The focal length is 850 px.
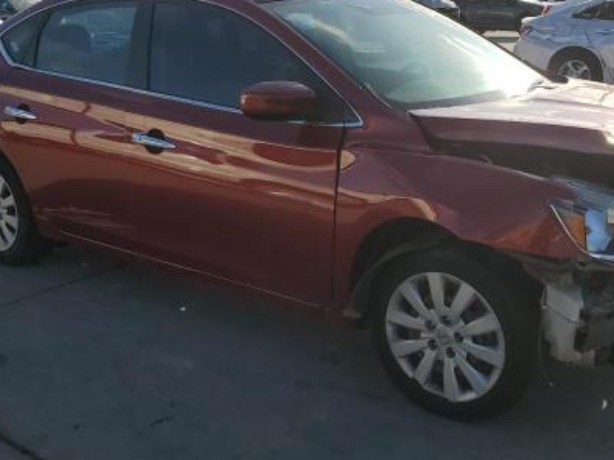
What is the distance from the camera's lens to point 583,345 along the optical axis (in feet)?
9.44

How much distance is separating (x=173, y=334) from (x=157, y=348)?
0.16m

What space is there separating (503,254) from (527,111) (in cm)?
68

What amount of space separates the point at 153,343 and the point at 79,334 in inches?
15.2

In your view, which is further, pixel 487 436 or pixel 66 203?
pixel 66 203

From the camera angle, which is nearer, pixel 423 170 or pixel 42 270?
pixel 423 170

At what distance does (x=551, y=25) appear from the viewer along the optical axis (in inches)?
429

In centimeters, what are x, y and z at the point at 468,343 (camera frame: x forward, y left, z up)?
(317, -60, -43)

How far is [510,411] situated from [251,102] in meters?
1.58

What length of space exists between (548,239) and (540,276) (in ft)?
0.51

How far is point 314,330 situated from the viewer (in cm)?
416

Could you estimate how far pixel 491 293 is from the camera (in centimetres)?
304

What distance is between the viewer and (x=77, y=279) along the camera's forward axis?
487 centimetres

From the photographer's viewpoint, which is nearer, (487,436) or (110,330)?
(487,436)

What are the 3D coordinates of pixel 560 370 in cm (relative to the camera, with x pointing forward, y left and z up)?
(362, -109, -60)

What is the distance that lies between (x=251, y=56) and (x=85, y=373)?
5.08 ft

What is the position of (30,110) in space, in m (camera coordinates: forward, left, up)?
(4.60, 1.47, 0.64)

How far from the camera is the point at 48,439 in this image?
10.6ft

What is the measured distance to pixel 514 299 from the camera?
302cm

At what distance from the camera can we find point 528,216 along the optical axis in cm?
288

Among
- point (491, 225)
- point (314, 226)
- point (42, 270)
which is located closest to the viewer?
point (491, 225)

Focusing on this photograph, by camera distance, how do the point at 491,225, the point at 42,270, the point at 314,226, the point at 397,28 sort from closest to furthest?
1. the point at 491,225
2. the point at 314,226
3. the point at 397,28
4. the point at 42,270

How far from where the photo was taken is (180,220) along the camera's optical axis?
3956 mm
